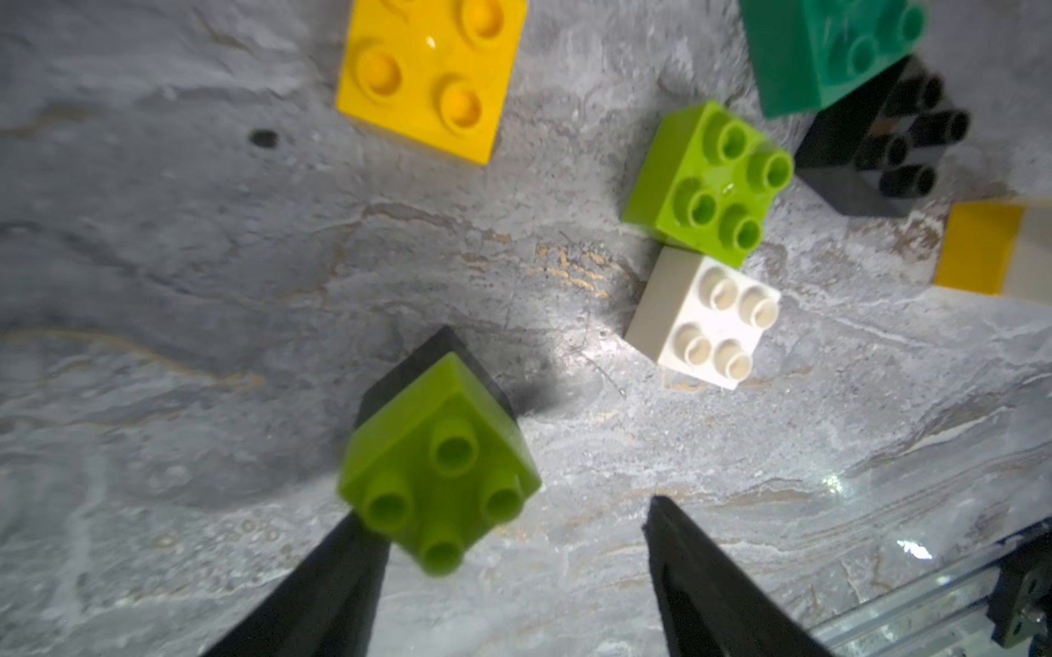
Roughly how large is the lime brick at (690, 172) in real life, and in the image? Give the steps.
Real size ≈ 3.6 cm
Edge pixels: (648, 152), (767, 210)
Size in the image = √((767 − 648)² + (210 − 152)²) = 132 px
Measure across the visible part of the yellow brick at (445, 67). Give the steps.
Real size ≈ 3.1 cm
Edge pixels: (346, 43), (508, 83)
Size in the image = √((508 − 346)² + (83 − 43)²) = 167 px
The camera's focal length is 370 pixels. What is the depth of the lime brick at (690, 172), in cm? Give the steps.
Distance from the camera = focal length × real size / size in the image = 370 × 3.6 / 132 = 10.1 cm
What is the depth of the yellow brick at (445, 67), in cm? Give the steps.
Distance from the camera = focal length × real size / size in the image = 370 × 3.1 / 167 = 6.9 cm
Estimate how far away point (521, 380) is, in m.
0.120
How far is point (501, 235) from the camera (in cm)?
10.6
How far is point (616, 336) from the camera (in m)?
0.125
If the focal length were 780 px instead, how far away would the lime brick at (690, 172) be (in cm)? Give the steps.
Distance from the camera = focal length × real size / size in the image = 780 × 3.6 / 132 = 21.3 cm
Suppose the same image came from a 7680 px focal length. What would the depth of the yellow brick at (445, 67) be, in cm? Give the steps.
Distance from the camera = focal length × real size / size in the image = 7680 × 3.1 / 167 = 142.6 cm
